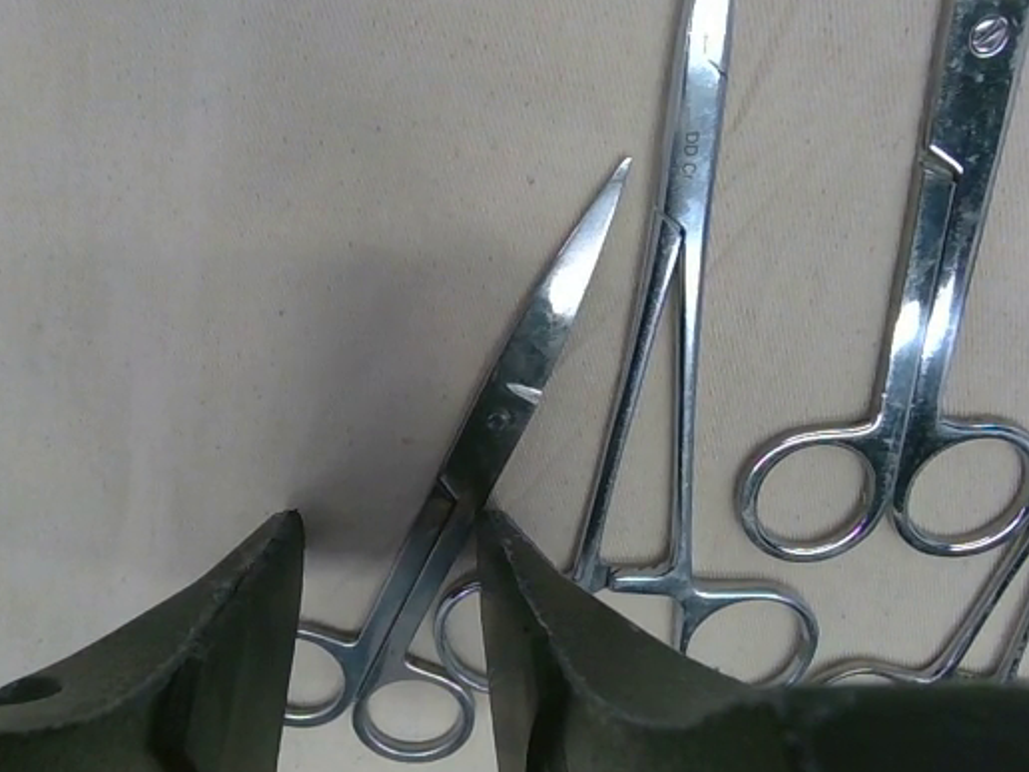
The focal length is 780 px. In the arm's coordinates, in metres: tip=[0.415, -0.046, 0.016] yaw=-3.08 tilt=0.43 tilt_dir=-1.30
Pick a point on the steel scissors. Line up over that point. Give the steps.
Steel scissors: at (908, 431)
Going straight down, the gripper lands at: (393, 519)
Gap right in the image: about 0.090 m
Gap up in the image: about 0.023 m
Image right, in the arm's axes = (cos(yaw), sin(yaw)) = (cos(-3.08), sin(-3.08)) = (-0.998, -0.062)
Image up, in the arm's axes = (-sin(yaw), cos(yaw)) = (0.062, -0.998)
Move = gap right * image right + gap up * image up = 0.090 * (-0.998, -0.062) + 0.023 * (0.062, -0.998) = (-0.088, -0.029) m
Goal = tip + move = (0.415, -0.046) + (-0.088, -0.029) = (0.327, -0.075) m
Length of the move = sqrt((-0.088)^2 + (-0.029)^2) = 0.093 m
Lined up already (within 0.02 m)? 0.093 >= 0.02, so no
